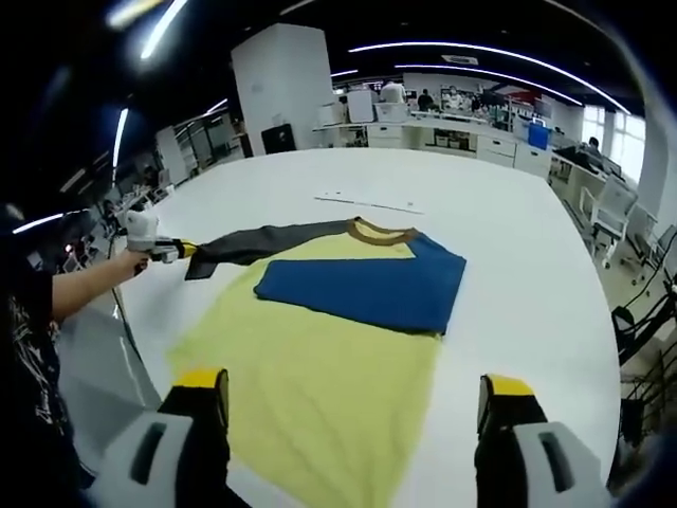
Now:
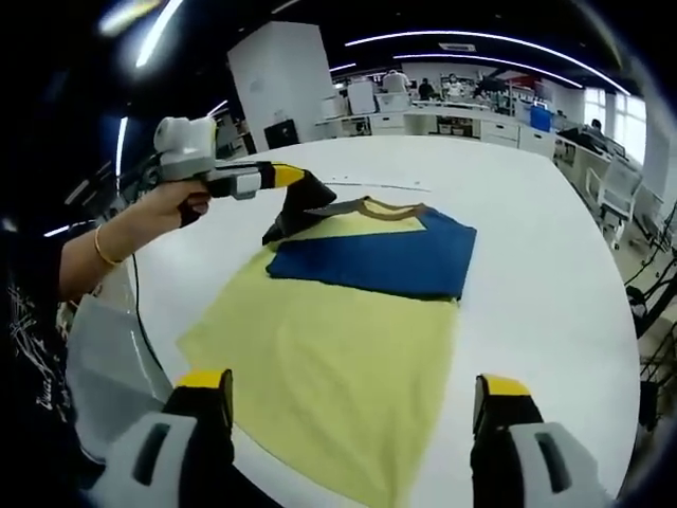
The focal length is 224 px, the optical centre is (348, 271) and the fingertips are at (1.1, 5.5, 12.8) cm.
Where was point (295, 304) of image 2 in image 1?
[280, 329]
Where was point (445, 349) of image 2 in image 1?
[426, 384]
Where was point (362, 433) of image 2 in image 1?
[341, 460]
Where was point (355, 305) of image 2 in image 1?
[339, 335]
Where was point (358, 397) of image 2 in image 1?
[338, 427]
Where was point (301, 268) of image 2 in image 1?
[288, 290]
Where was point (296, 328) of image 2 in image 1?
[279, 354]
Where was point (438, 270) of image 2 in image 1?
[424, 302]
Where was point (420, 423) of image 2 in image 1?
[398, 455]
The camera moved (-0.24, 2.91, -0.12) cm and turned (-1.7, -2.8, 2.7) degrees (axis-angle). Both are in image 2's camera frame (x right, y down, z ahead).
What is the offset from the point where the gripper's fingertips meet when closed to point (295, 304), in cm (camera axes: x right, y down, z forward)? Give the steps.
Match in image 1: (280, 329)
Lens distortion: too large to triangulate
Depth by eye ≈ 29.0 cm
Right of the camera ≈ -7.1 cm
Down from the camera ≈ 4.4 cm
Offset = (right, down, depth) − fingertips = (-7.1, 4.4, 29.0) − (1.1, 5.5, 12.8) = (-8.2, -1.1, 16.2) cm
Would the fingertips close on that exact spot? no
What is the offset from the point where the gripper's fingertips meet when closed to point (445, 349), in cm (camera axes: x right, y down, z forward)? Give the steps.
Match in image 1: (426, 384)
Lens distortion: too large to triangulate
Depth by eye ≈ 20.3 cm
Right of the camera ≈ 9.9 cm
Down from the camera ≈ 8.0 cm
Offset = (right, down, depth) − fingertips = (9.9, 8.0, 20.3) − (1.1, 5.5, 12.8) = (8.8, 2.5, 7.5) cm
Would the fingertips close on that exact spot? no
